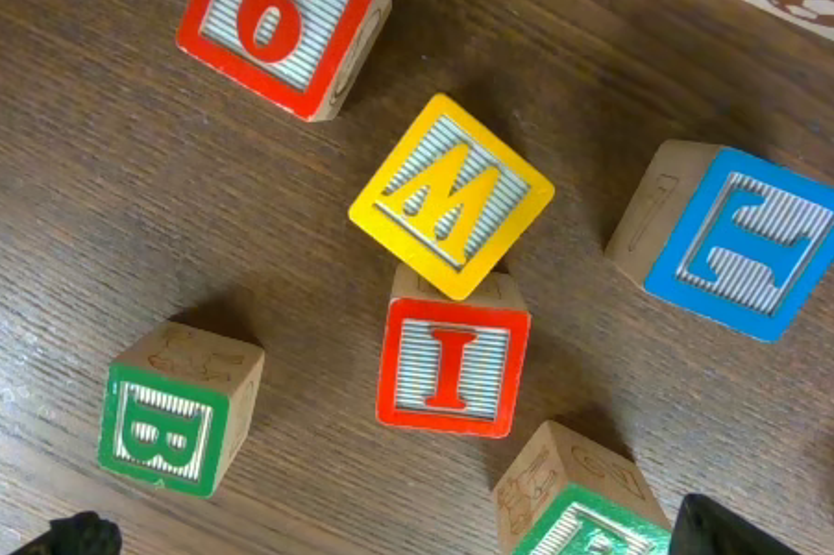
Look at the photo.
(1) Estimate the red-faced cube at [455, 341]'s real width, not how big it looks in the image.
Solution: 29 millimetres wide.
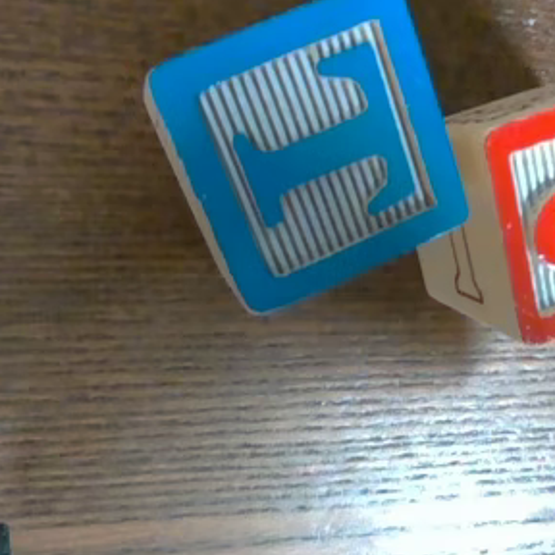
(2) Estimate the block at [295, 110]'s real width, not how big it looks in the image.
Solution: 31 millimetres wide.
